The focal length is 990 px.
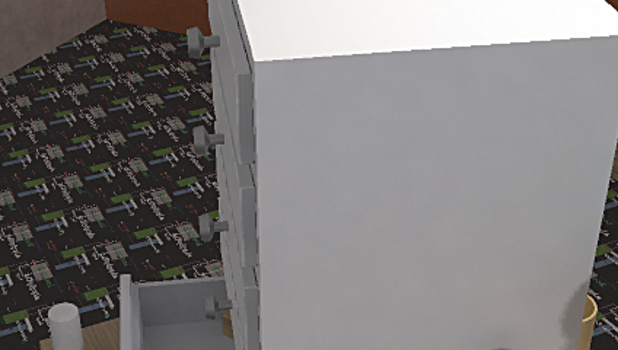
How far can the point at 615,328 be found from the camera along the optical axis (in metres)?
2.591

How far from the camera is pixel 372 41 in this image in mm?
721

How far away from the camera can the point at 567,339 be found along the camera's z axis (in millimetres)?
867

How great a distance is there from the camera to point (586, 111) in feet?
2.477

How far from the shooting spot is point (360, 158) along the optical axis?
744mm
